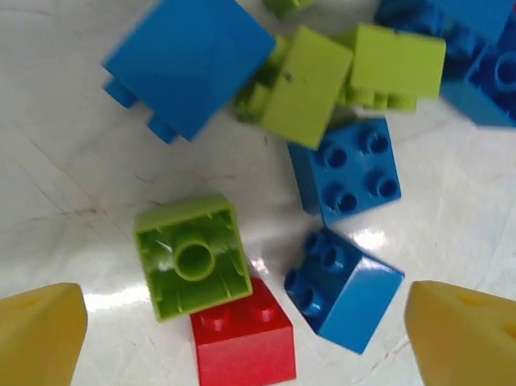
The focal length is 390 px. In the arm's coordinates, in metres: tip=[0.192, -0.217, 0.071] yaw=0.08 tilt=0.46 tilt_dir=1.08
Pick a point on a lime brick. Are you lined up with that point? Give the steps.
Lime brick: pixel (397, 66)
Spot straight below the gripper: (217, 257)
Offset right in the picture ≈ 0.056 m
Offset up in the picture ≈ 0.061 m
Picture right, in the arm's axes = (cos(yaw), sin(yaw)) = (cos(0.08), sin(0.08)) = (0.997, 0.080)
Picture up, in the arm's axes = (-sin(yaw), cos(yaw)) = (-0.080, 0.997)
Move = offset right × picture right + offset up × picture up = 0.056 × (0.997, 0.080) + 0.061 × (-0.080, 0.997) = (0.051, 0.065) m
Goal = tip + move = (0.192, -0.217) + (0.051, 0.065) = (0.243, -0.152) m
Length of the move = √(0.051² + 0.065²) = 0.083 m
Lined up (within 0.02 m)? 0.083 ≥ 0.02, so no
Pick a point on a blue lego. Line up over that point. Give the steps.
Blue lego: pixel (189, 58)
Spot straight below the gripper: (217, 257)
Offset right in the picture ≈ -0.009 m
Offset up in the picture ≈ 0.061 m
Picture right, in the arm's axes = (cos(yaw), sin(yaw)) = (cos(0.08), sin(0.08)) = (0.997, 0.080)
Picture up, in the arm's axes = (-sin(yaw), cos(yaw)) = (-0.080, 0.997)
Move = offset right × picture right + offset up × picture up = -0.009 × (0.997, 0.080) + 0.061 × (-0.080, 0.997) = (-0.014, 0.060) m
Goal = tip + move = (0.192, -0.217) + (-0.014, 0.060) = (0.178, -0.157) m
Length of the move = √((-0.014)² + 0.060²) = 0.062 m
Lined up to begin with (within 0.02 m)? 0.062 ≥ 0.02, so no
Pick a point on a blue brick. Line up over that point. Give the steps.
Blue brick: pixel (348, 178)
Spot straight below the gripper: (217, 257)
Offset right in the picture ≈ 0.047 m
Offset up in the picture ≈ 0.023 m
Picture right, in the arm's axes = (cos(yaw), sin(yaw)) = (cos(0.08), sin(0.08)) = (0.997, 0.080)
Picture up, in the arm's axes = (-sin(yaw), cos(yaw)) = (-0.080, 0.997)
Move = offset right × picture right + offset up × picture up = 0.047 × (0.997, 0.080) + 0.023 × (-0.080, 0.997) = (0.045, 0.027) m
Goal = tip + move = (0.192, -0.217) + (0.045, 0.027) = (0.237, -0.190) m
Length of the move = √(0.045² + 0.027²) = 0.052 m
Lined up to begin with (within 0.02 m)? 0.052 ≥ 0.02, so no
